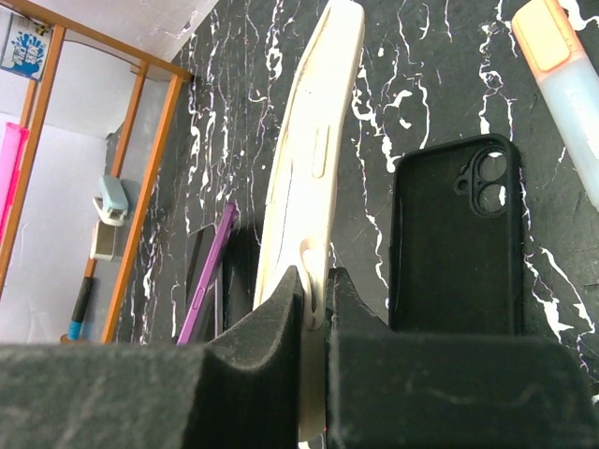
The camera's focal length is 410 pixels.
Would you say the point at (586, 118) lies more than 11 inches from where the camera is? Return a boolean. False
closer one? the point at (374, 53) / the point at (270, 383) It's the point at (270, 383).
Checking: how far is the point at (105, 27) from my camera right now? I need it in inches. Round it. Depth: 25 inches.
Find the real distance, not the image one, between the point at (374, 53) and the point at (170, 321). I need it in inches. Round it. My estimate is 15 inches.
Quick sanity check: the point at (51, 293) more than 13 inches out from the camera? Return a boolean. True
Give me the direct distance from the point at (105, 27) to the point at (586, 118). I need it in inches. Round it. Just about 26 inches.
